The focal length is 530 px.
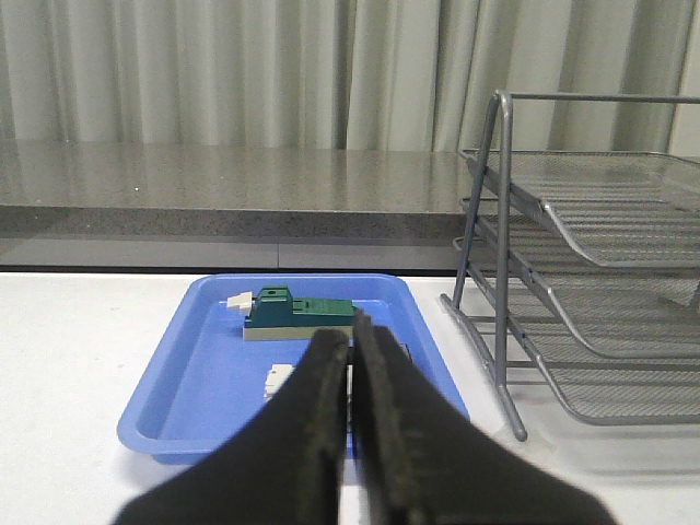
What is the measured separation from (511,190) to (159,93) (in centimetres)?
107.0

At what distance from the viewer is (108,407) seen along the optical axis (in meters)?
0.463

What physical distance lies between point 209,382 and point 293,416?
44.4 centimetres

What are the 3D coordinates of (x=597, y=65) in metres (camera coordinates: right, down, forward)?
(0.604, -0.424, 1.325)

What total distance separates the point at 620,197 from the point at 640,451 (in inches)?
11.09

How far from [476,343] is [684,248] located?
0.205 meters

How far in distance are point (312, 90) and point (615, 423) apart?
42.21 inches

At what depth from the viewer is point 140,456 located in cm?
40.7

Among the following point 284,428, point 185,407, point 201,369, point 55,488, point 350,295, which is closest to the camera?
point 284,428

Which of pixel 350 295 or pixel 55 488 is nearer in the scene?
pixel 55 488

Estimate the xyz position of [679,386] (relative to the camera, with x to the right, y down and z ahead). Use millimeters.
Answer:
(294, 133, 483)

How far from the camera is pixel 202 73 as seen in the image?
126.0 centimetres

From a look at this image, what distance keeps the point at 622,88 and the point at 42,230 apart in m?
1.271

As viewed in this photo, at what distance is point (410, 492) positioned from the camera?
61 millimetres

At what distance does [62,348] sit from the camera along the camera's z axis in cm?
55.7

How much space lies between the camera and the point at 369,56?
1.268 m

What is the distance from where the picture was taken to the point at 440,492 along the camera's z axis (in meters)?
0.061

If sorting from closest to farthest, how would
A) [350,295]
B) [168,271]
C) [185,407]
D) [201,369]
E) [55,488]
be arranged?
1. [55,488]
2. [185,407]
3. [201,369]
4. [350,295]
5. [168,271]

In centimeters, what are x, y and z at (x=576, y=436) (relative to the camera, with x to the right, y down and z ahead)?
(18.5, 16.3, 44.3)

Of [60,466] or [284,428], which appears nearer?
[284,428]

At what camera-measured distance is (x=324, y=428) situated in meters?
0.079

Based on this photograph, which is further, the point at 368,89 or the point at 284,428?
the point at 368,89

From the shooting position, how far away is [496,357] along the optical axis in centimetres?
48.3
